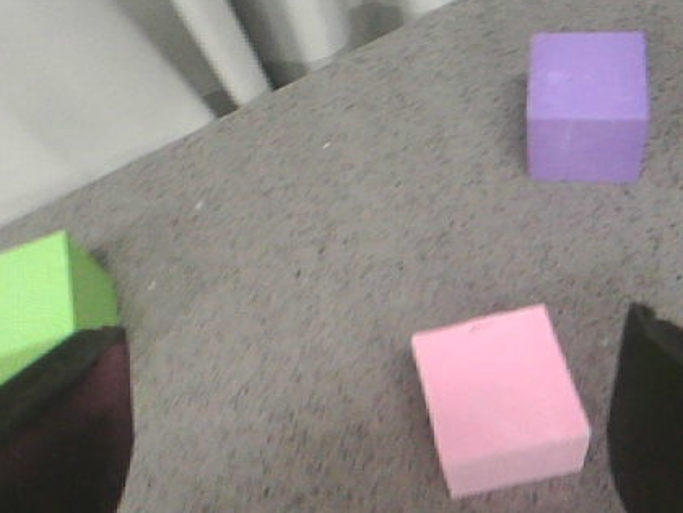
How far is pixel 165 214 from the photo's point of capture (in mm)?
494

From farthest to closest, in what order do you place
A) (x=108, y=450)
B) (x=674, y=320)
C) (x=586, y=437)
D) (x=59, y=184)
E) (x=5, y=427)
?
(x=59, y=184)
(x=674, y=320)
(x=586, y=437)
(x=108, y=450)
(x=5, y=427)

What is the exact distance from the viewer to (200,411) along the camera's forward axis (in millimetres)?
428

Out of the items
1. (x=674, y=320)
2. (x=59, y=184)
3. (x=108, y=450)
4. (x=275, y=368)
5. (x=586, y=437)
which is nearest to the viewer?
(x=108, y=450)

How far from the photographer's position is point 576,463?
362 mm

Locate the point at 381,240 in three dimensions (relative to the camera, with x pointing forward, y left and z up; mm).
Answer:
(455, -23, 9)

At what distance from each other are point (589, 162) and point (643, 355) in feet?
1.137

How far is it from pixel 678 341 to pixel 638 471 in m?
0.019

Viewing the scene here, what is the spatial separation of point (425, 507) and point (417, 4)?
328mm

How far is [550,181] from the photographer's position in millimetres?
452

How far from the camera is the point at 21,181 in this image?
0.498m

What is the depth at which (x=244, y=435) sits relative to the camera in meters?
0.417

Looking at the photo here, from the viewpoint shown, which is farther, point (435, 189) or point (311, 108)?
point (311, 108)

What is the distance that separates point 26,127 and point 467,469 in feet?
1.034

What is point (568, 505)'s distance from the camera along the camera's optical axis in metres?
0.371

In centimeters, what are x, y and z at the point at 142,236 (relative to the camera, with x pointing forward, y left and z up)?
(48.9, 12.1, 1.2)

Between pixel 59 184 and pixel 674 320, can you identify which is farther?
pixel 59 184

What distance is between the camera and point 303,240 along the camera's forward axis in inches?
18.34

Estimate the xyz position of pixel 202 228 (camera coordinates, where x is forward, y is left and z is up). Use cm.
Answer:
(48.4, 8.4, 1.7)

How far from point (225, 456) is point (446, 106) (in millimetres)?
242

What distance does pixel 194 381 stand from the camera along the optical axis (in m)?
0.437

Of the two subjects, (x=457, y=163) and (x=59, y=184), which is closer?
(x=457, y=163)

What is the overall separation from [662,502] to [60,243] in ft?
1.231
